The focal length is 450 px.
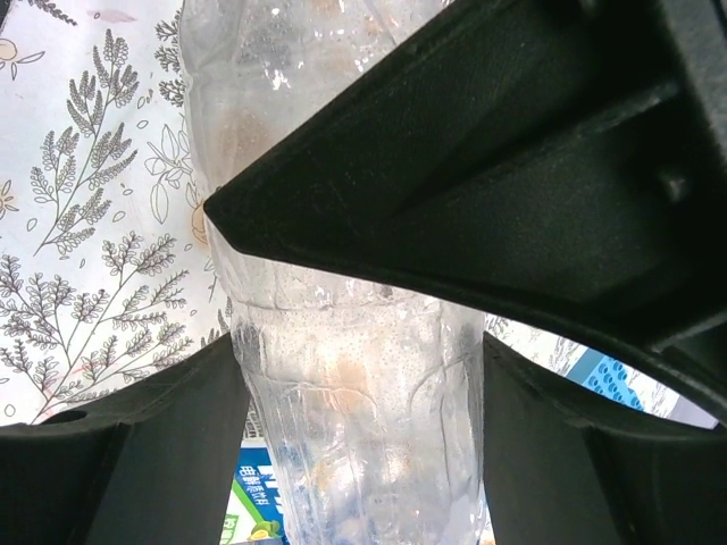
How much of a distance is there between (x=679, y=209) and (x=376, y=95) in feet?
0.168

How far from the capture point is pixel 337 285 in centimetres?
13.5

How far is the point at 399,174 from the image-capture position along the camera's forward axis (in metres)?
0.078

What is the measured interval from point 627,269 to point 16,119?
24.5 cm

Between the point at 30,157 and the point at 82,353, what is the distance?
0.325 feet

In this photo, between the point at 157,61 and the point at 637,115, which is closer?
the point at 637,115

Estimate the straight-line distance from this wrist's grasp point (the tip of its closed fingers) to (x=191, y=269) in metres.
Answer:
0.138

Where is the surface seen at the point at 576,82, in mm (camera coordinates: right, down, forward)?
(31, -29, 65)

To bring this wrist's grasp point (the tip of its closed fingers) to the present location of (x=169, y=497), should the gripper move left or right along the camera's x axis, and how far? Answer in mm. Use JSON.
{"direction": "left", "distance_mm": 35}

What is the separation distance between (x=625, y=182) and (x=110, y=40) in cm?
23.2

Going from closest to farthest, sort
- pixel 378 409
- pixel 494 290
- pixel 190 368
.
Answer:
1. pixel 494 290
2. pixel 190 368
3. pixel 378 409

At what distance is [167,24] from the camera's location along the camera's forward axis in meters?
0.216

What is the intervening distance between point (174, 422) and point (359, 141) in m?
0.062

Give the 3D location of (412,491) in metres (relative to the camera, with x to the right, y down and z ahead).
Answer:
(0.018, 0.079, 0.164)

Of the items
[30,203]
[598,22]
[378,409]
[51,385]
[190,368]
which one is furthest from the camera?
[51,385]

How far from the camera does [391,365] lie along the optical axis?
0.146 m

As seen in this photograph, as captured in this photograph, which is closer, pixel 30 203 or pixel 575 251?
pixel 575 251

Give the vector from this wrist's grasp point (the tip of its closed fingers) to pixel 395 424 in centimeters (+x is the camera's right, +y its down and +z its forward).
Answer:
(1.2, 3.1, 0.3)

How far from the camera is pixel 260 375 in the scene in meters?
0.146

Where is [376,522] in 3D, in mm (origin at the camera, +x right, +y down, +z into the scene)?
(5, 92, 166)

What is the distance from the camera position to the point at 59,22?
0.197 meters

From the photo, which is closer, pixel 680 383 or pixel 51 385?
pixel 680 383

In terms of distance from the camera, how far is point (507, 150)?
0.072 meters

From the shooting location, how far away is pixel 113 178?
22.0cm

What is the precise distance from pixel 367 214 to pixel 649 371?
0.057 m

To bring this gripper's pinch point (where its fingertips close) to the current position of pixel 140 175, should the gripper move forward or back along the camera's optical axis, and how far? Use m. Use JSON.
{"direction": "forward", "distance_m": 0.076}

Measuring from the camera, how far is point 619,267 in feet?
0.252
